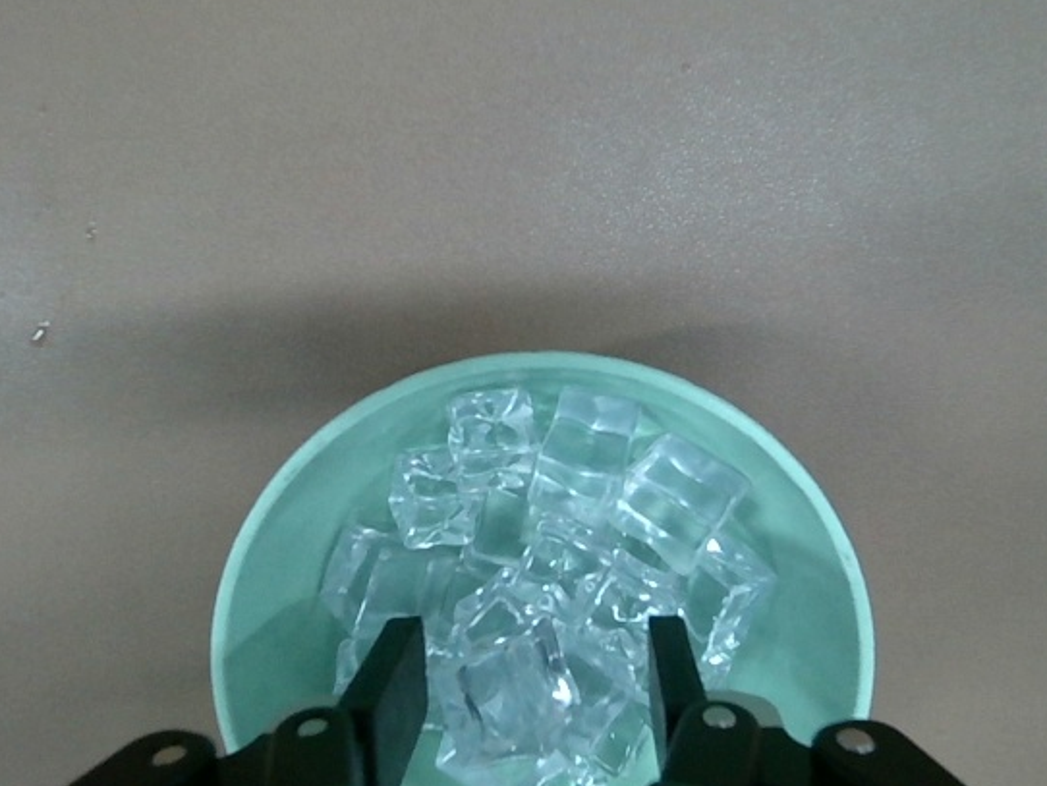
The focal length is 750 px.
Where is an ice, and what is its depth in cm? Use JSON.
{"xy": [680, 491], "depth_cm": 16.6}
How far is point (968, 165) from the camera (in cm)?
18.5
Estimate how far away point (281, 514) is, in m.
0.156
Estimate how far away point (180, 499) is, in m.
0.198
